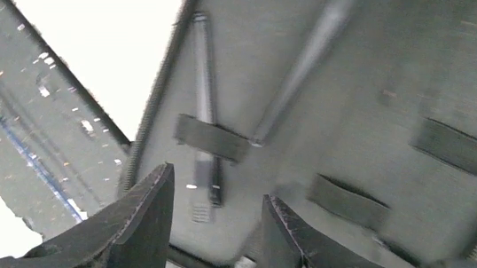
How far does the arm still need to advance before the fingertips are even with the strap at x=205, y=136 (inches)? 3.1
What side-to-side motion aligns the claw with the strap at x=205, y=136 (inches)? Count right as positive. -0.3
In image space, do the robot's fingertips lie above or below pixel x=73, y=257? above
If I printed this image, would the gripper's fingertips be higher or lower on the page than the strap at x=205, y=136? lower
